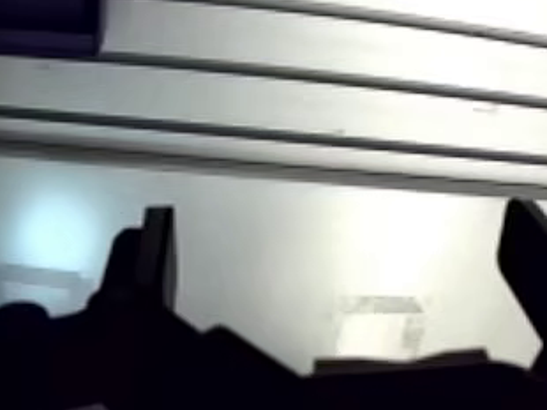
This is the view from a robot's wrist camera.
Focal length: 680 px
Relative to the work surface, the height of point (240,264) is 0 mm.
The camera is 456 mm above the work surface.
